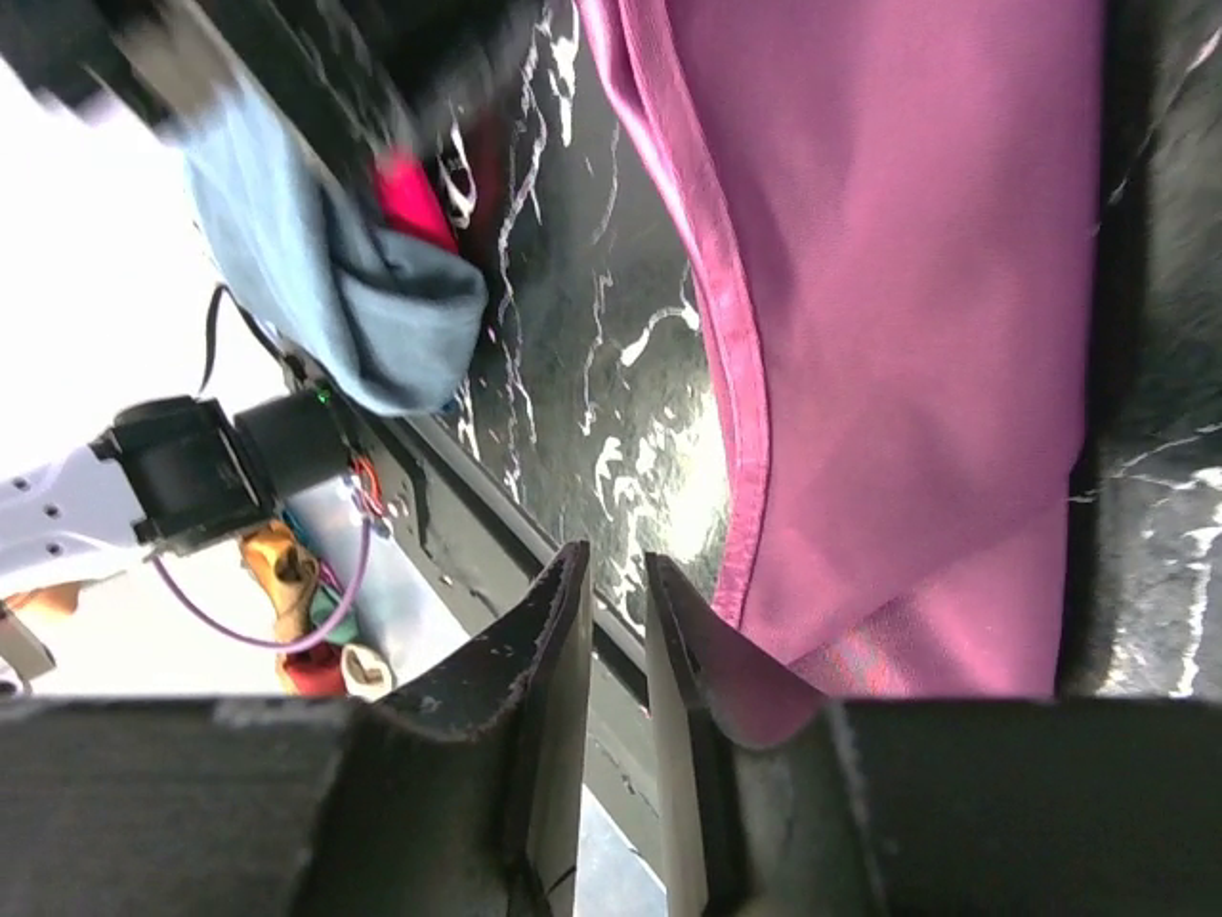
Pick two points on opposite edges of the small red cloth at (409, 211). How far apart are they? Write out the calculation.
Physical span ~ 1.9 cm
Edges: (390, 221), (436, 199)
Apparent span = sqrt((436 - 390)**2 + (221 - 199)**2) = 51 px
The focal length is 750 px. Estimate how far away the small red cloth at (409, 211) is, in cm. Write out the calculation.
Depth = focal length * physical span / apparent span = 750 * 1.9 / 51 = 27.9 cm
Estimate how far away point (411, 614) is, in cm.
58.9
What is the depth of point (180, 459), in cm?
41.4
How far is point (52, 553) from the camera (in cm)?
36.4
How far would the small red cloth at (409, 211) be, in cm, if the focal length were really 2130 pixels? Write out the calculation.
Depth = focal length * physical span / apparent span = 2130 * 1.9 / 51 = 79.4 cm
